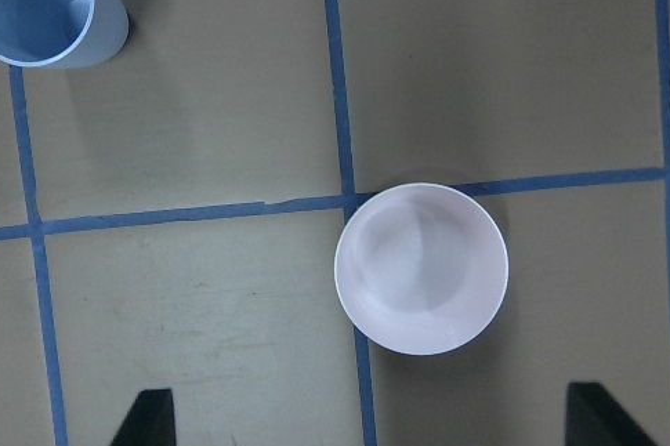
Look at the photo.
Operator: The cup at [40, 8] is on the left or the right of the end effector?
Robot: left
Operator: Forward distance along the gripper's axis, fingertips to the cup at [40, 8]? In cm, please. A rough figure will do. Number only.
Robot: 31
Operator: Wrist camera view: which way, up or down, to aim the gripper at the cup at [40, 8]?
Robot: up
